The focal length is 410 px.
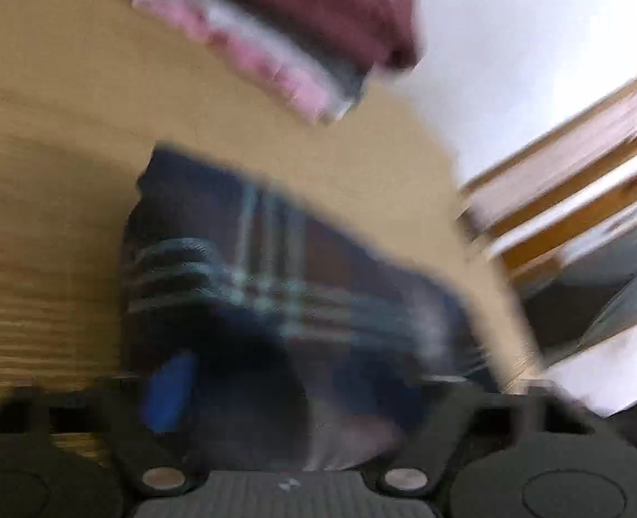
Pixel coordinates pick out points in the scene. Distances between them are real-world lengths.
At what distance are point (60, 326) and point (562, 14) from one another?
3.883 feet

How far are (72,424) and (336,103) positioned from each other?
0.54 metres

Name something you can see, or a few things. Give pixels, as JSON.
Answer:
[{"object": "wooden doors", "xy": [593, 153]}]

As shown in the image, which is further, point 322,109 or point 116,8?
point 322,109

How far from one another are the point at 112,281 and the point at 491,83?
3.608 feet

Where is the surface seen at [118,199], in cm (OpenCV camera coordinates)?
(-13.4, -4.0, 25.6)

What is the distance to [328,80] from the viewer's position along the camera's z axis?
0.51 meters

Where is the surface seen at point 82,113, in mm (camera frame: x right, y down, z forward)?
(-172, -108, 259)

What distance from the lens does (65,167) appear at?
0.759ft

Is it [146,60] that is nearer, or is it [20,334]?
[20,334]

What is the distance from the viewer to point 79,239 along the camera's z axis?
221 mm

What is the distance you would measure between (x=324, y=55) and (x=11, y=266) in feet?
1.47

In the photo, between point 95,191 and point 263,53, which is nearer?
point 95,191

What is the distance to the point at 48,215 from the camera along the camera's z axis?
8.21 inches

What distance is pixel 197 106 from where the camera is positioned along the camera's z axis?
371 mm

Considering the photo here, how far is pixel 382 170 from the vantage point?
677 mm

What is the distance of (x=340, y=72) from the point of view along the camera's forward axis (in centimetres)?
51.5

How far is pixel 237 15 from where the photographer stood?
41.6cm
